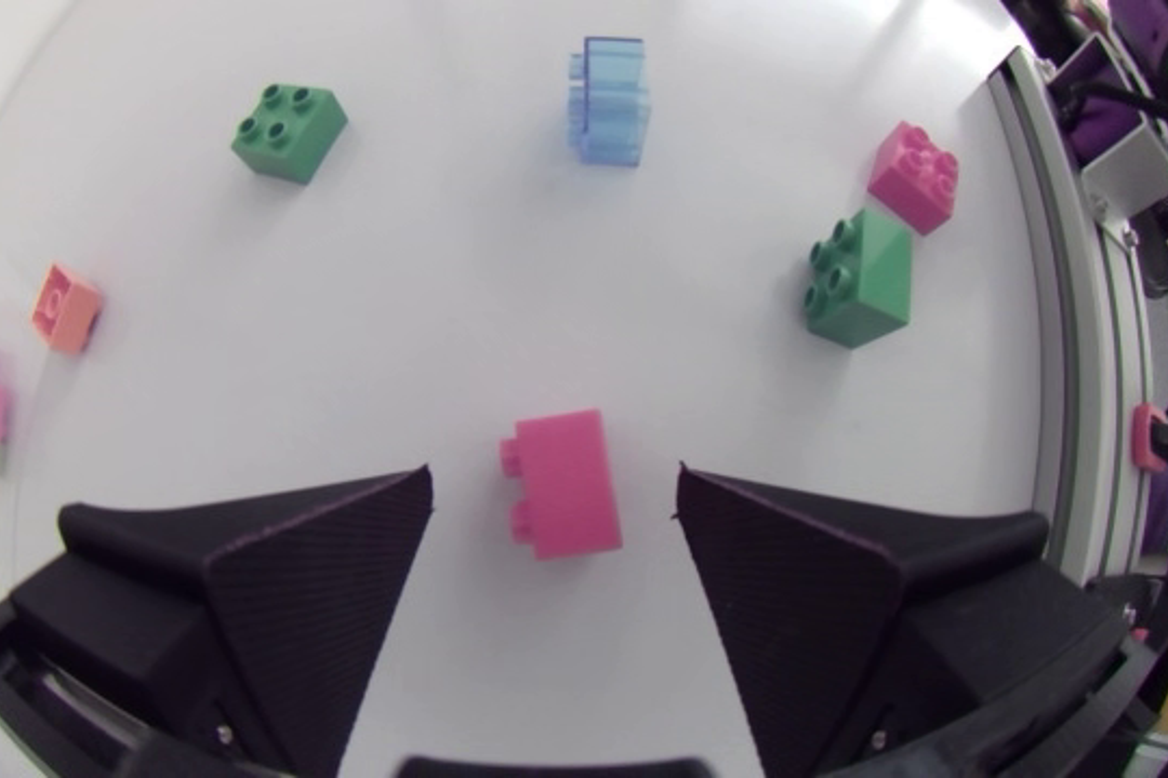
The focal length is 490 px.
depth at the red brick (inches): 4
